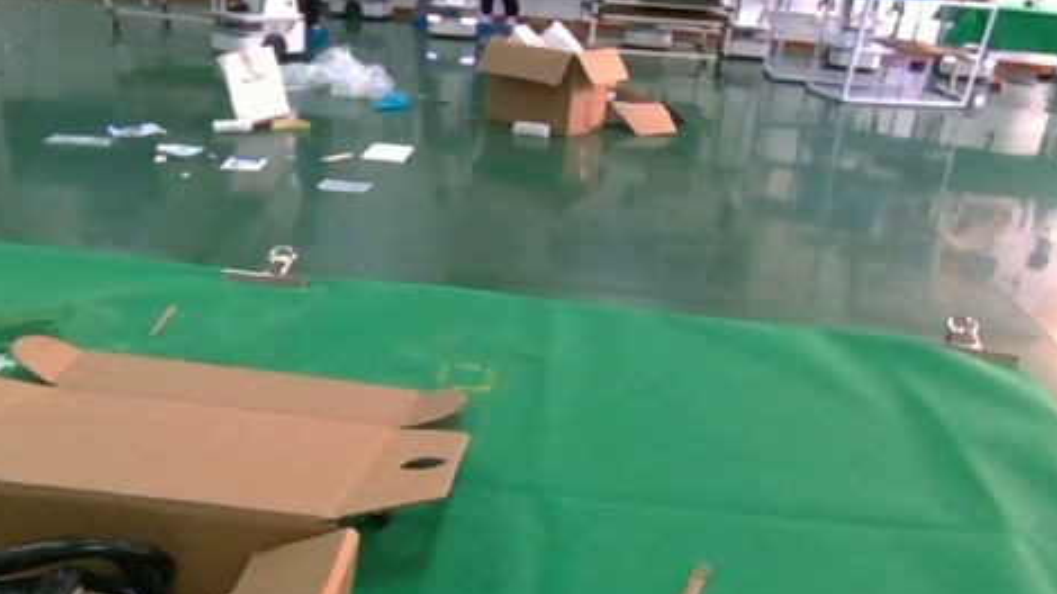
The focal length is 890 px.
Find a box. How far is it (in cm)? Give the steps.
Pixel: (552, 86)
Opposite edges: (487, 83), (605, 94)
Apparent size = √((605 - 487)² + (94 - 83)²) = 119 px
True size ≈ 55.2 cm
Depth = focal length × true size / apparent size = 890 × 55.2 / 119 = 412.8 cm
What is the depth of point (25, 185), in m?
3.040
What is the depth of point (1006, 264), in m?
3.150
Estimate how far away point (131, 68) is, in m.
4.469
